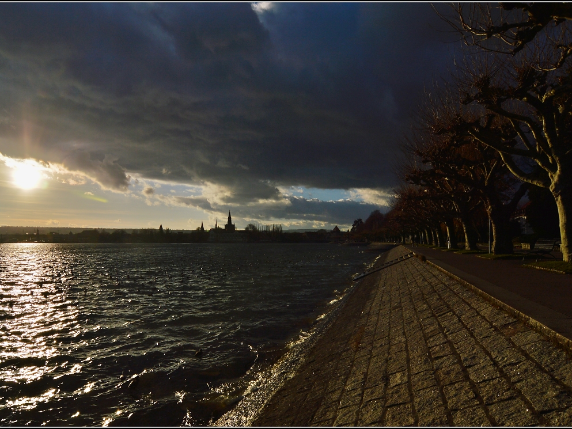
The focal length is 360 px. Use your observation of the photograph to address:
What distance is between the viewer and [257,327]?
15031 millimetres

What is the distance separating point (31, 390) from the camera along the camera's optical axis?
30.4 ft

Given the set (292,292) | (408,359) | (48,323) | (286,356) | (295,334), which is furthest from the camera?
(292,292)

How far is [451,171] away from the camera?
83.3ft

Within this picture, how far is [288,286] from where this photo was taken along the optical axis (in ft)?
92.0

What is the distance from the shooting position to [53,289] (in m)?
27.6

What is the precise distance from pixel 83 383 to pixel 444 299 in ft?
33.2

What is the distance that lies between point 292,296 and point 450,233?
26046mm

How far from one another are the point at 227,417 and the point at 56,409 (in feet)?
13.9

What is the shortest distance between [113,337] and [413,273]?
13865mm

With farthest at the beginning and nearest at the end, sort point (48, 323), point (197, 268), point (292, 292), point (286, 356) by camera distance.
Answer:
point (197, 268)
point (292, 292)
point (48, 323)
point (286, 356)

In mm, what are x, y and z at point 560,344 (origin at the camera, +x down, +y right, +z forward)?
(1734, 3652, 4822)

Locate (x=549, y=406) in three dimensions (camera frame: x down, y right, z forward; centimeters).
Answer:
(213, 290, 400)

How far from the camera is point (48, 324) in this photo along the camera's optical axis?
16.2 meters

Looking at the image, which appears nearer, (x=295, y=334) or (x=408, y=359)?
(x=408, y=359)

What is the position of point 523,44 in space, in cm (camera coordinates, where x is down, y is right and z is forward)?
(-488, 679, 1036)

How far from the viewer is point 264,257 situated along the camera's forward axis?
75.2m

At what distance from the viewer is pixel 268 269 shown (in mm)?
45117

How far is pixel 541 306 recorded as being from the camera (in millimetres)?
6704

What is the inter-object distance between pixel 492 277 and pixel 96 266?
177ft

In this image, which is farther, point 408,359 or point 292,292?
point 292,292

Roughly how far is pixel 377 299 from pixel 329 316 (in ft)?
7.30

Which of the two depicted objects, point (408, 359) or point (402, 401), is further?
point (408, 359)
